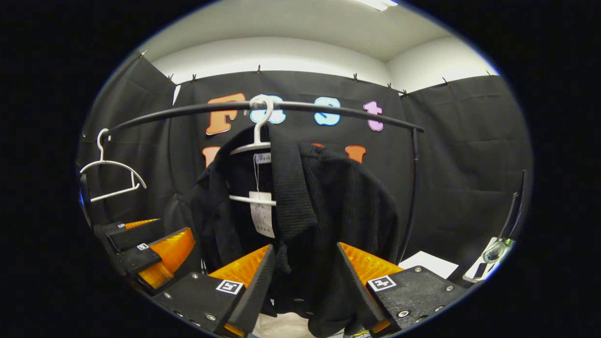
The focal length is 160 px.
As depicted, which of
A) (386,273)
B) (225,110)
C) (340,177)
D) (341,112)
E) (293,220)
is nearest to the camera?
(386,273)

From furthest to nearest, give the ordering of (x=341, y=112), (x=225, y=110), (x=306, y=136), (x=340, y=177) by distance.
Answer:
(x=306, y=136), (x=341, y=112), (x=225, y=110), (x=340, y=177)

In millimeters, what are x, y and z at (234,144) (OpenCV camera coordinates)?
(-112, -47, 241)

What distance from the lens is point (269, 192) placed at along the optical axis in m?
0.243

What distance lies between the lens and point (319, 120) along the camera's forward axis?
1046 mm

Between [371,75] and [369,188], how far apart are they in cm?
213.2

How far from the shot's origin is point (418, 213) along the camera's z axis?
1.025 meters

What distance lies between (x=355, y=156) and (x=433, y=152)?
0.782 m

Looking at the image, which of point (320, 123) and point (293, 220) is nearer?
point (293, 220)

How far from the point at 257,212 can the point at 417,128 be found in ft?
1.589

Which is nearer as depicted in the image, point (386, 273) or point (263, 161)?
point (386, 273)

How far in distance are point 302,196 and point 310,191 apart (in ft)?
0.079

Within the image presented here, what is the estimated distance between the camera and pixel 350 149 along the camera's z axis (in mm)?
1053

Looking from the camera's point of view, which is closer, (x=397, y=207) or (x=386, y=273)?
(x=386, y=273)

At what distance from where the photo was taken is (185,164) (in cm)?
81.6

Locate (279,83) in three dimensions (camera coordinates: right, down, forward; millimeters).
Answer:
(-161, -751, 1014)

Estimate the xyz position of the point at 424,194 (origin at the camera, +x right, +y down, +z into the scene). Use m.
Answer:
(1.092, 0.241, 1.011)

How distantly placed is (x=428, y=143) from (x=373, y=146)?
1.978ft

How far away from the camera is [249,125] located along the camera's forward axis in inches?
37.63

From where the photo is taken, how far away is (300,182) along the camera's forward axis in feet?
0.525

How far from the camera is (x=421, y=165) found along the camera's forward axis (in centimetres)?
109.0

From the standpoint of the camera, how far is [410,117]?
3.971 feet

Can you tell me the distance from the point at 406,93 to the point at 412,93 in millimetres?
92
